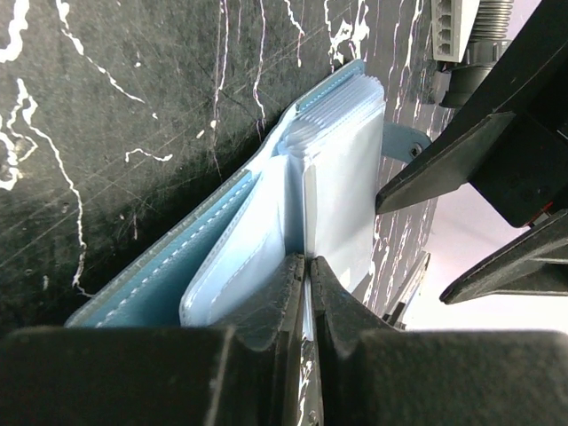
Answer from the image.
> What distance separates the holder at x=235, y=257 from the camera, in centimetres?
10.2
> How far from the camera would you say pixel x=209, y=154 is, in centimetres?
10.7
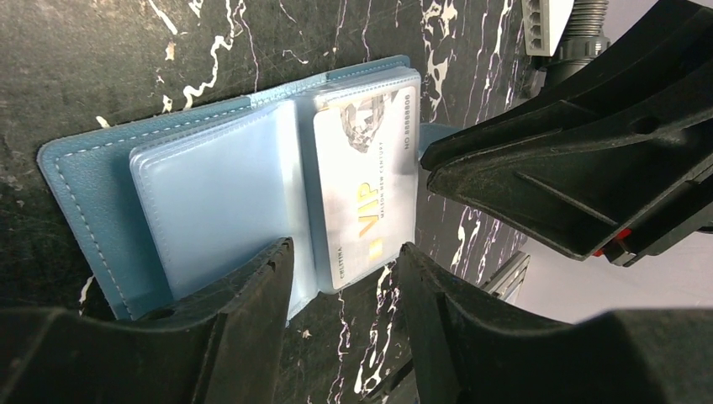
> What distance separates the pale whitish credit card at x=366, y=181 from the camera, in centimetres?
15.8
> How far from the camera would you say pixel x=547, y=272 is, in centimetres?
71.0
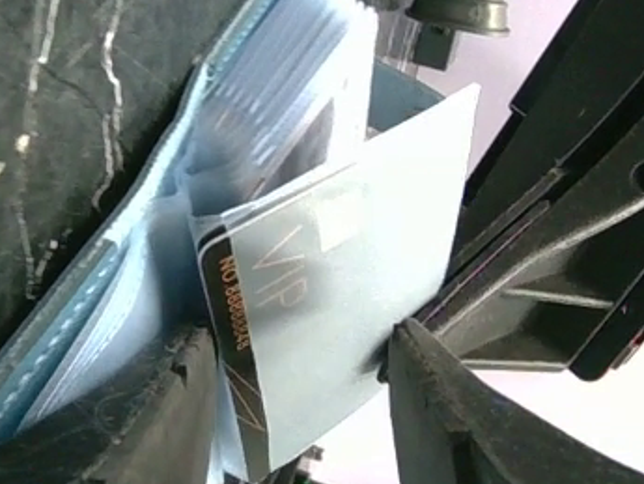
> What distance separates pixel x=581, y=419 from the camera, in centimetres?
76.1
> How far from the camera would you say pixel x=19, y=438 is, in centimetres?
8.8
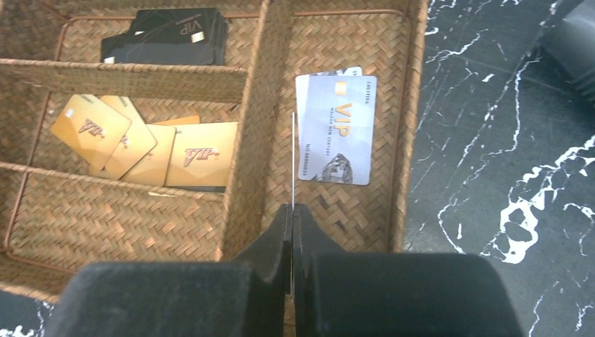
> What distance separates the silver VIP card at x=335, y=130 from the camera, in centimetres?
23.5
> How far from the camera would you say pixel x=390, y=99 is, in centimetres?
23.2
